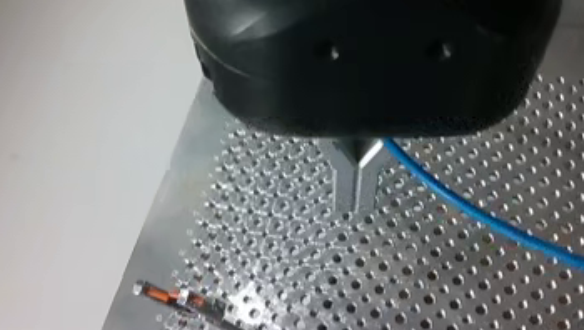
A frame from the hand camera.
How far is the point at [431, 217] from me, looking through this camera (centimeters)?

43.8

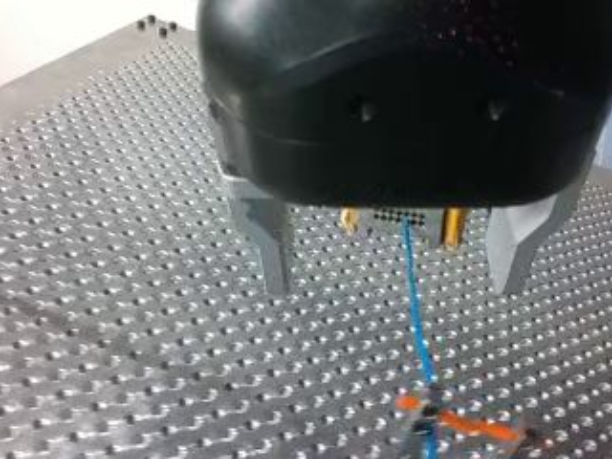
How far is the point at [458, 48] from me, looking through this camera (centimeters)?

7.1

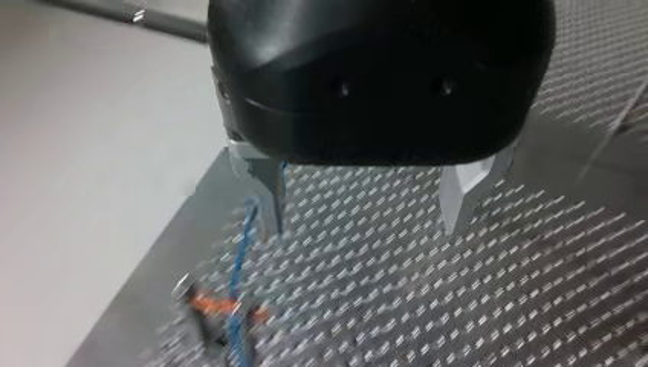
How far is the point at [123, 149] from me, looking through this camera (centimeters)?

50.7

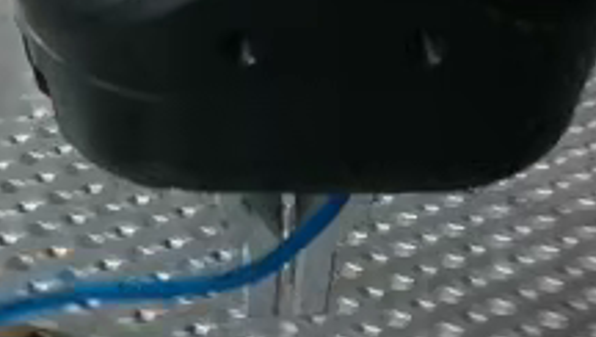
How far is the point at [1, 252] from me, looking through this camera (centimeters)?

30.0

